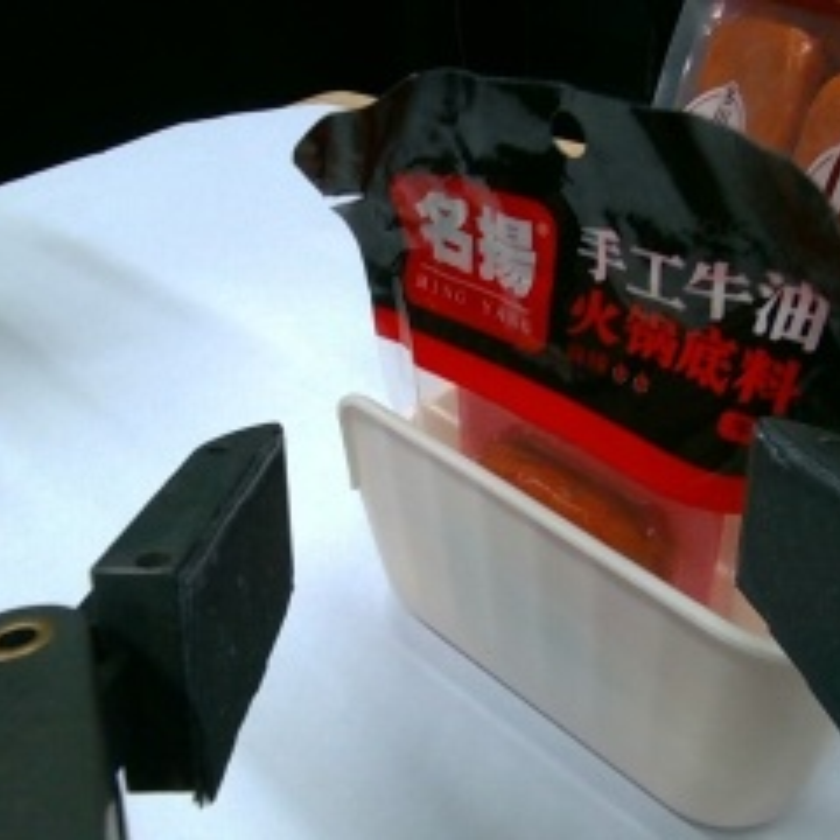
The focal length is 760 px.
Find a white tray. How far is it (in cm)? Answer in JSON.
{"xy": [673, 691], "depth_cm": 14.6}
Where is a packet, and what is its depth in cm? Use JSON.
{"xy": [631, 299], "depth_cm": 13.7}
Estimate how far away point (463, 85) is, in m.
0.14
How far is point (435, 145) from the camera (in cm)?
14.9
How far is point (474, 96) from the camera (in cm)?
13.8
